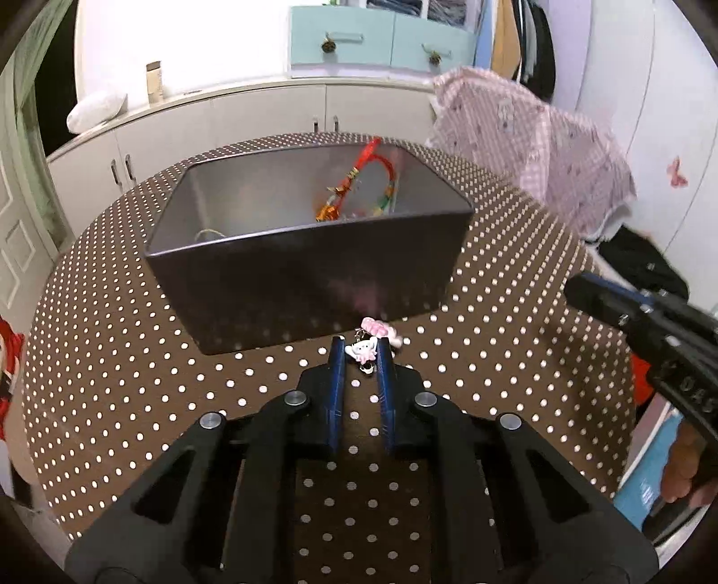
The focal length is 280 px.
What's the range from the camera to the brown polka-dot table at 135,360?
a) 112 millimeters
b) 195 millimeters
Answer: a)
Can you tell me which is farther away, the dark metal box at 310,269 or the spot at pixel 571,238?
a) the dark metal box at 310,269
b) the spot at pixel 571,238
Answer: b)
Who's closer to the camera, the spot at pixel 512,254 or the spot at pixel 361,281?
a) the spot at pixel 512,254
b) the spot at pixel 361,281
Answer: b)
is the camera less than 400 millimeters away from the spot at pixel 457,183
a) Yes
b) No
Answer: a)
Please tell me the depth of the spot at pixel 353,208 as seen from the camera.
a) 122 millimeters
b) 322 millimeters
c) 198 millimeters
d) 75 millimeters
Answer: c)
